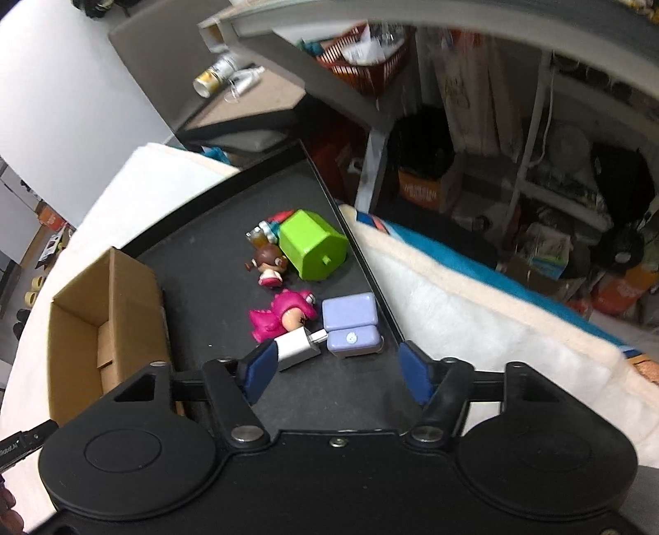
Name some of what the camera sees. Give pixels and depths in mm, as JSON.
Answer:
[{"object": "white charger", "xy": [298, 348], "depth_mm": 245}, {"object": "green block", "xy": [312, 246], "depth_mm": 265}, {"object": "lilac toy", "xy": [352, 324], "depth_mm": 233}, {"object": "tray", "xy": [214, 255], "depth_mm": 355}, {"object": "brown-haired doll", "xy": [270, 263], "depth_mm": 298}]

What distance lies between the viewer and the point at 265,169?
1.229ft

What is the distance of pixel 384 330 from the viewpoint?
267 mm

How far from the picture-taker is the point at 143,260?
15.43 inches

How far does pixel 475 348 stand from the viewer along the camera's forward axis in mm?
230

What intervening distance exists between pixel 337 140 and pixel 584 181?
1.842 ft

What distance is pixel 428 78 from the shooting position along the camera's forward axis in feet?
1.993

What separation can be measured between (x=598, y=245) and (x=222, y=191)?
81.7cm

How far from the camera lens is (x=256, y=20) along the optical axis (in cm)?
21.4

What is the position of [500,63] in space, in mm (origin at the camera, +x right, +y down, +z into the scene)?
(259, -333, 354)

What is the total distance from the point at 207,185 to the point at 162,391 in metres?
0.432

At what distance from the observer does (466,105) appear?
44.8cm

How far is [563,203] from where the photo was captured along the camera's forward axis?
0.480m

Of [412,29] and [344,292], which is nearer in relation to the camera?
[344,292]

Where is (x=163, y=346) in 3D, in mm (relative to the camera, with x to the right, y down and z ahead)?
(-178, 75, 269)

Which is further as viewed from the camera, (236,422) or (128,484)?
(236,422)

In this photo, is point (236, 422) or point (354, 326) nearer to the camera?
point (236, 422)

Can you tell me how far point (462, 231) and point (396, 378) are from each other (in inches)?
16.23
